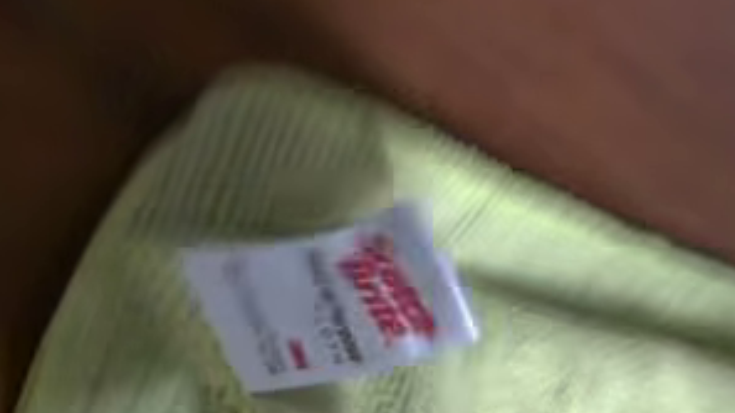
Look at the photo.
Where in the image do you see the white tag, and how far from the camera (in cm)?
(335, 307), 13 cm
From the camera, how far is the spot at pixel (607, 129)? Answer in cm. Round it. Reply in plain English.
21 cm from the camera.
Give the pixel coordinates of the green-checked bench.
I'd need a view that shows the green-checked bench, and this one doesn't.
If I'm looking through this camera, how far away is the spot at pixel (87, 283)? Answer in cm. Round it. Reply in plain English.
I'd say 12 cm.
